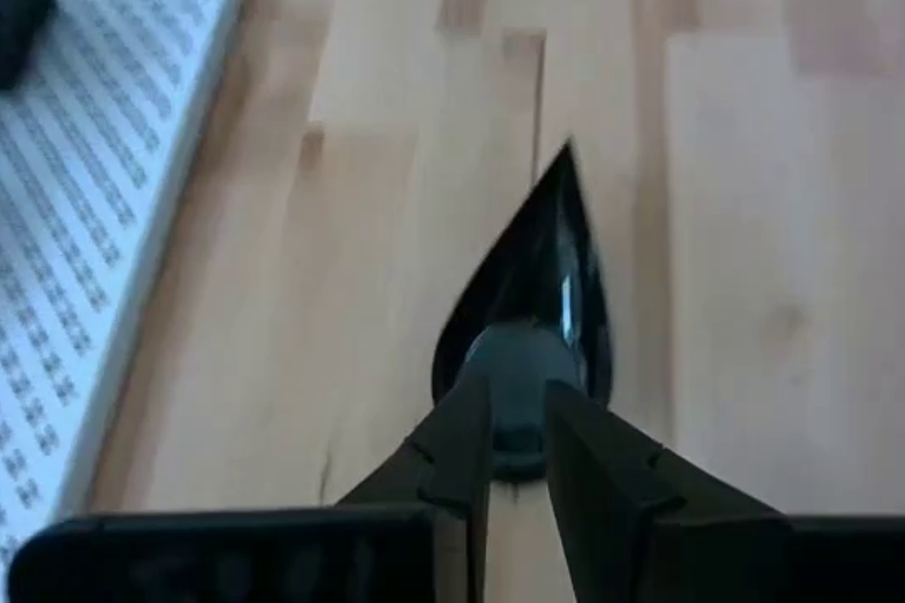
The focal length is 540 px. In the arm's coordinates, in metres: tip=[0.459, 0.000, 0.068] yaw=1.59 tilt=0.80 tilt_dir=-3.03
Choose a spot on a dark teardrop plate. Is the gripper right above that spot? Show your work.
Dark teardrop plate: pixel (527, 335)
Going straight down, the gripper lands at: (522, 440)
Error right in the image ≈ 0.003 m
Error up in the image ≈ 0.027 m
Image right, in the arm's axes = (cos(yaw), sin(yaw)) = (cos(1.59), sin(1.59)) = (-0.019, 1.000)
Image up, in the arm's axes = (-sin(yaw), cos(yaw)) = (-1.000, -0.019)
Move = error right × image right + error up × image up = 0.003 × (-0.019, 1.000) + 0.027 × (-1.000, -0.019) = (-0.027, 0.002) m
Goal = tip + move = (0.459, 0.000) + (-0.027, 0.002) = (0.432, 0.002) m
Length of the move = √((-0.027)² + 0.002²) = 0.027 m
Lined up (within 0.02 m)? 0.027 ≥ 0.02, so no
